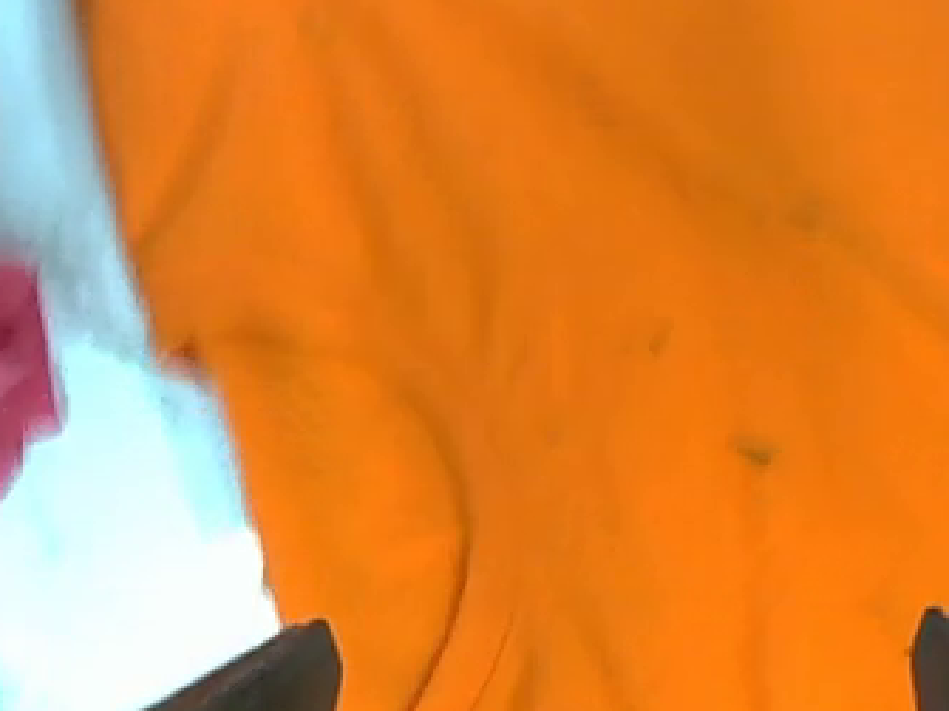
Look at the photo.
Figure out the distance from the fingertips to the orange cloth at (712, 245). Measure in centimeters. 23.0
